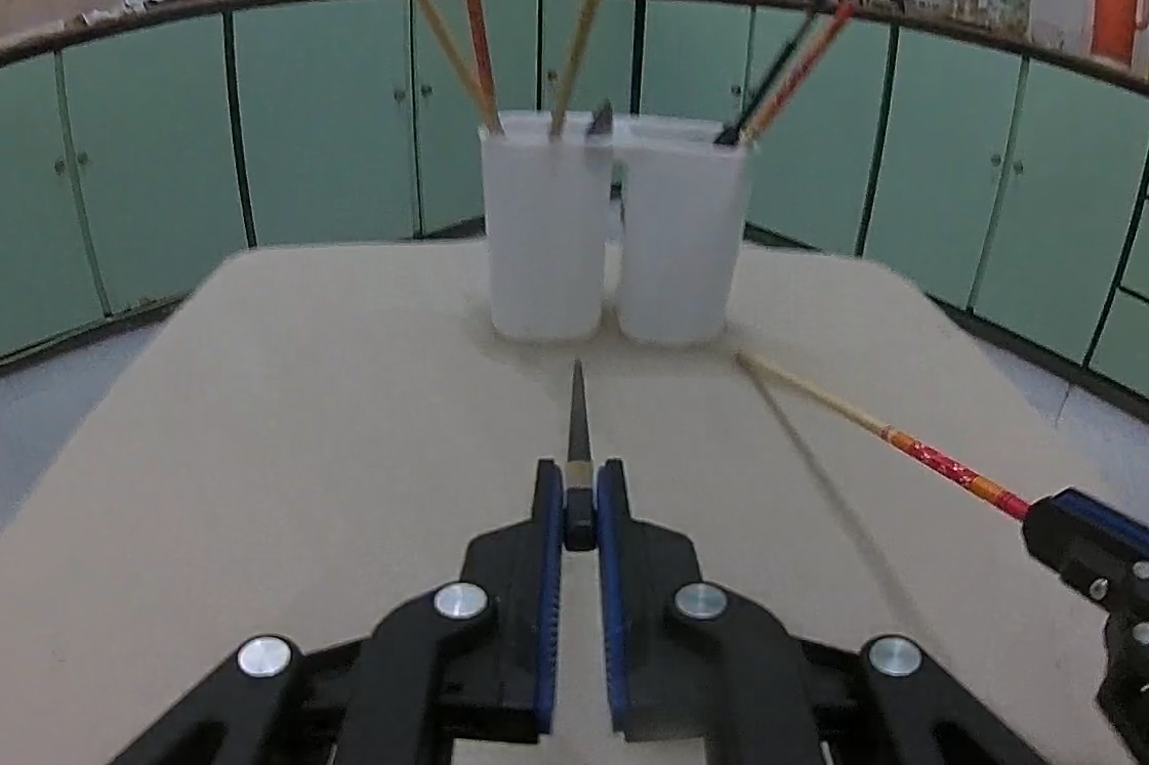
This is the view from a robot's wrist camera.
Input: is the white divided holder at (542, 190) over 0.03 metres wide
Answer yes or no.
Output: Yes.
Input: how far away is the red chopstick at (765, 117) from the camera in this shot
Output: 0.305 metres.
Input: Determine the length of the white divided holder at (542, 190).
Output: 0.138 metres.
